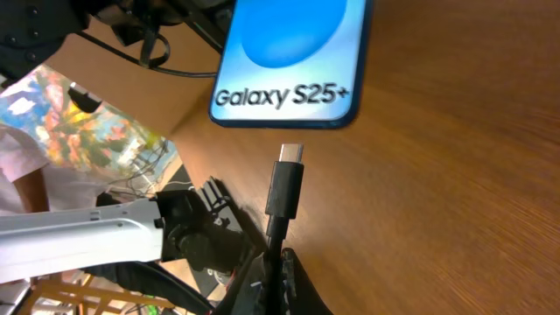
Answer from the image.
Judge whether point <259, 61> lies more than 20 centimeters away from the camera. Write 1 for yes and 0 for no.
0
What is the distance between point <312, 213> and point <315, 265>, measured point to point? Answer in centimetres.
7.5 centimeters
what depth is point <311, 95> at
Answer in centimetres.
11.8 centimeters
